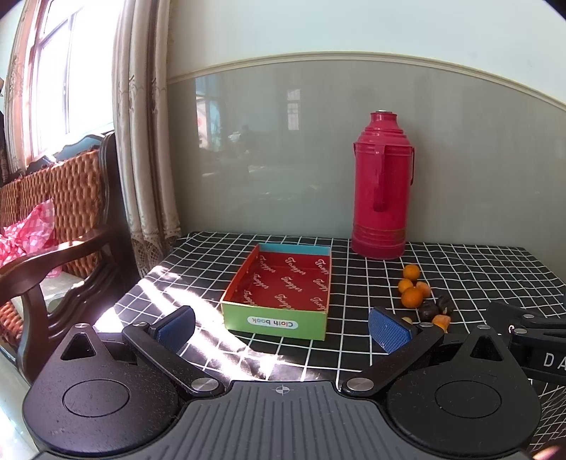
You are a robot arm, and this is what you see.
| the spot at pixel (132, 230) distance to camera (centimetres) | 76 |
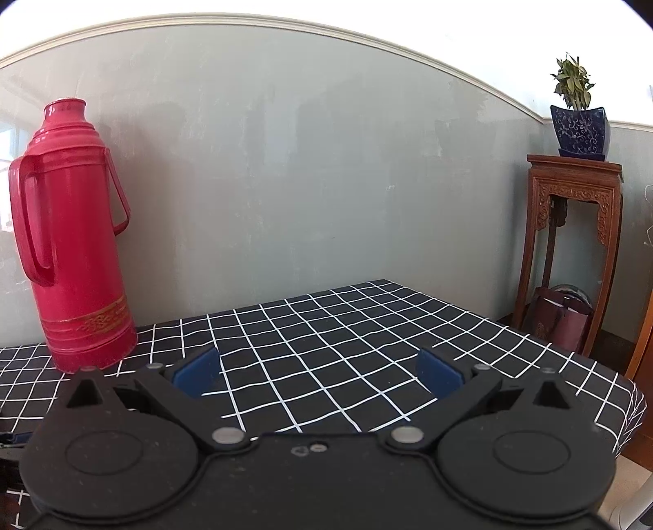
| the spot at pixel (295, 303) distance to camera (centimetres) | 53 |
